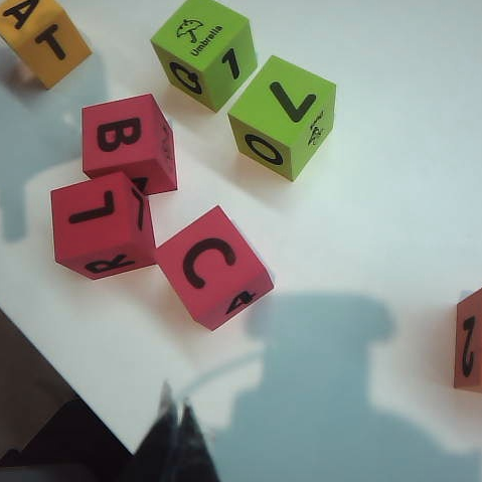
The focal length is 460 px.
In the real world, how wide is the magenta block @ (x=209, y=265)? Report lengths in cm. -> Probably around 4.9 centimetres.
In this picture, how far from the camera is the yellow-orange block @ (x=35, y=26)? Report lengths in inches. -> Close to 14.0 inches.
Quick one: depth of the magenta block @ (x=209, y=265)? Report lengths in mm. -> Depth: 265 millimetres.
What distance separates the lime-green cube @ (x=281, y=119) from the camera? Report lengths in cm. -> 28.5 centimetres or so.
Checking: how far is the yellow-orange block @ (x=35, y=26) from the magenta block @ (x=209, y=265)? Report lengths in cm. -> About 24.2 centimetres.
